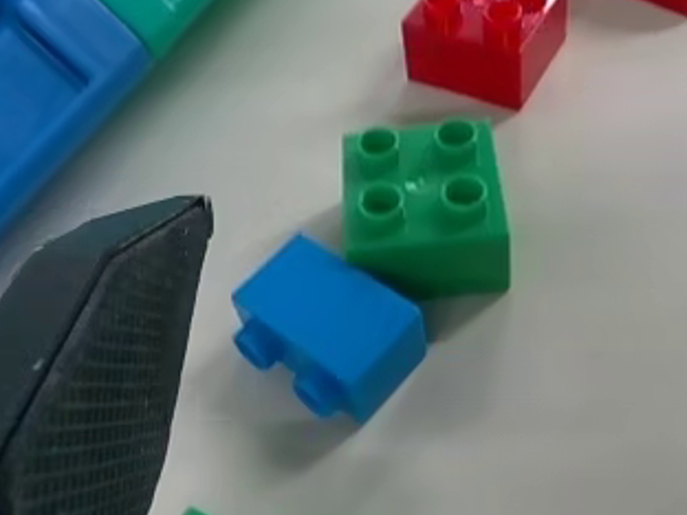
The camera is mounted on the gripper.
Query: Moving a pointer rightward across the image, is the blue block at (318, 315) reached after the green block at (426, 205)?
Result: No.
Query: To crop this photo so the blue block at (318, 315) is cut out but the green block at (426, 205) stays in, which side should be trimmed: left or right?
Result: Left.
